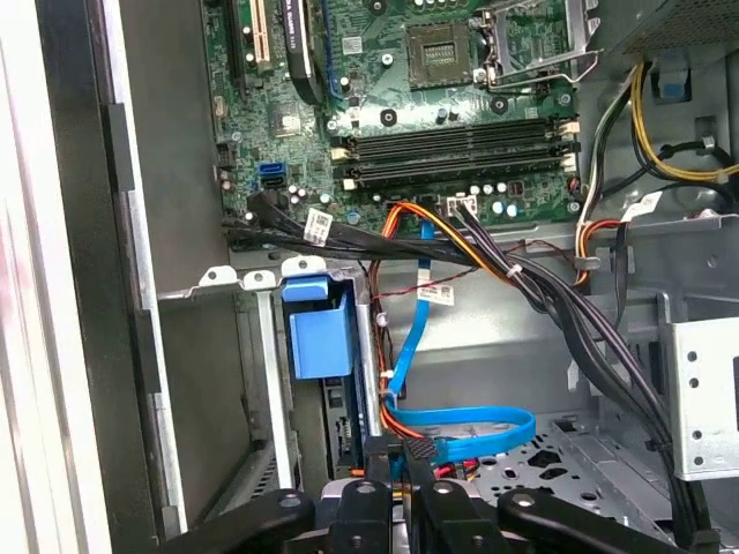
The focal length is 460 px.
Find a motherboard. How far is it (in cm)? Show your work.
Pixel: (355, 106)
Endpoints: (214, 115), (575, 115)
Size in pixels = 575 - 214 = 361 px
True size: about 24.5 cm
Depth = focal length * true size / size in pixels = 460 * 24.5 / 361 = 31.2 cm
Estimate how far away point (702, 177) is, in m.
0.267
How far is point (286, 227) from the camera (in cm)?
25.8
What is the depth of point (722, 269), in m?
0.187
